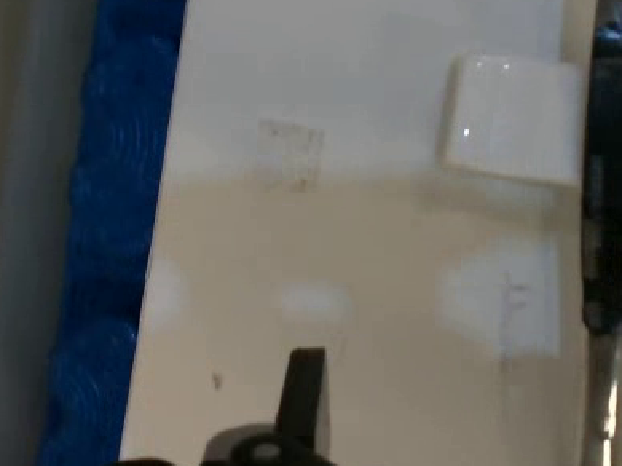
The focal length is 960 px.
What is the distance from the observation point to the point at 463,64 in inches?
9.86

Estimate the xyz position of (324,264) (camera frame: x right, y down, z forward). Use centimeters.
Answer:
(0.4, 0.9, 27.6)

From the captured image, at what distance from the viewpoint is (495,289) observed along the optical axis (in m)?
0.265

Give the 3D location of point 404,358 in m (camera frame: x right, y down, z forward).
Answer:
(0.026, 0.036, 0.273)

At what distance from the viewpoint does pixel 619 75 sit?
235 millimetres

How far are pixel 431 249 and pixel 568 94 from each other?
5.7 cm

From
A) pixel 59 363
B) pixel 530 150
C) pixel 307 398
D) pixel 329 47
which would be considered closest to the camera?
pixel 307 398

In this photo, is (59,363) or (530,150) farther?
(59,363)

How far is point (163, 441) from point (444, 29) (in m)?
0.145

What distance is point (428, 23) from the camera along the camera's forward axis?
264 millimetres

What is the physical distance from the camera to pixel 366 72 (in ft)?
0.882

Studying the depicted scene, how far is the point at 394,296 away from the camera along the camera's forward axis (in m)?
0.272

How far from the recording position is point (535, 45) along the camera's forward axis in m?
0.258

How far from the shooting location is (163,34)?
1.649 ft

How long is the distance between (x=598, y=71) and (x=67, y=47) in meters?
0.357

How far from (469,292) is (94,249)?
0.978ft

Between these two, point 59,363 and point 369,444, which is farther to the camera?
point 59,363

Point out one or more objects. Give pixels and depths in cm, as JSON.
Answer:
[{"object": "knife", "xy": [616, 190], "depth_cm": 23.9}]
